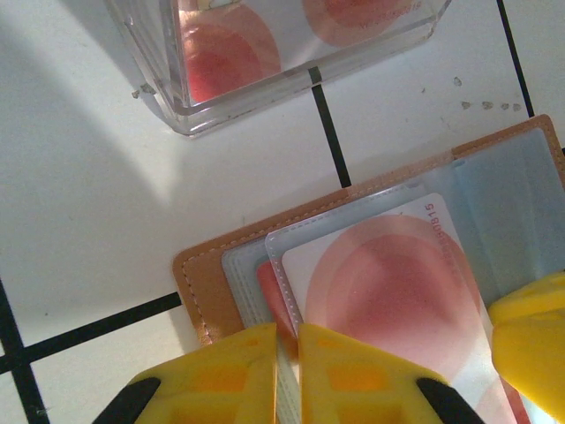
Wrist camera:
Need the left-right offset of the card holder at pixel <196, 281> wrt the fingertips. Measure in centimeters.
left by 2.5cm
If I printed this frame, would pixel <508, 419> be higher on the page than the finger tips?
no
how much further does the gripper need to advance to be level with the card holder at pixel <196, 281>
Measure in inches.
about 0.3in
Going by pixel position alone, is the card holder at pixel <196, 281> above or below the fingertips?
above
